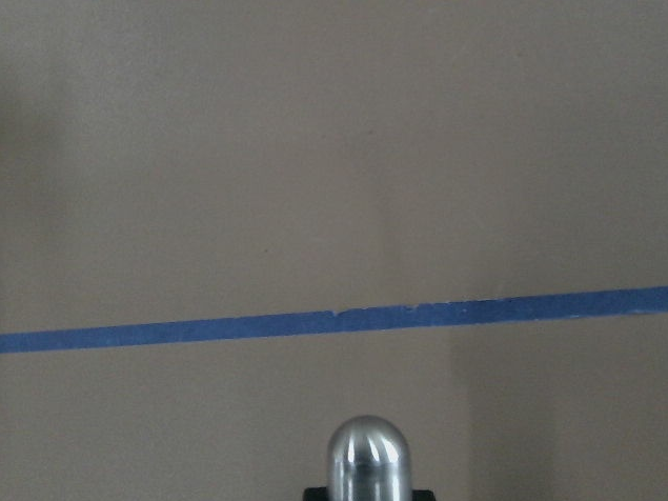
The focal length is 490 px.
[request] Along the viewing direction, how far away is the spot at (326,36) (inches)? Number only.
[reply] 8.7
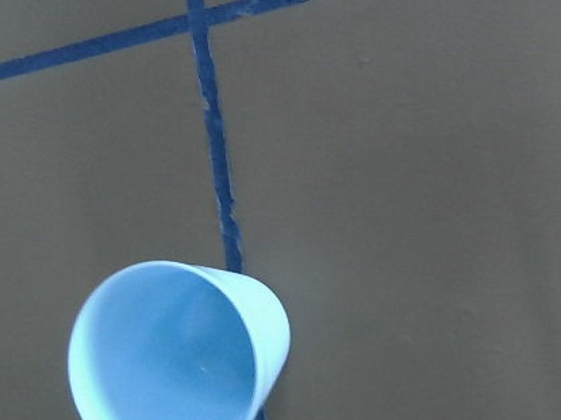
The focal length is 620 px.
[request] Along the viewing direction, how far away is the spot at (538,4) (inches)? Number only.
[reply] 11.0
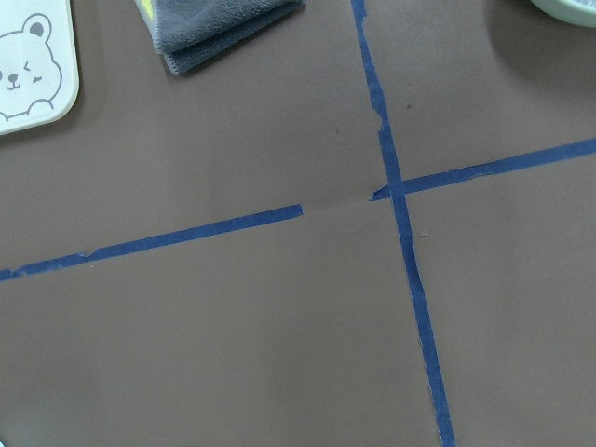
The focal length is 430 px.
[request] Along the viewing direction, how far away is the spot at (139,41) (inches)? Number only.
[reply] 14.4
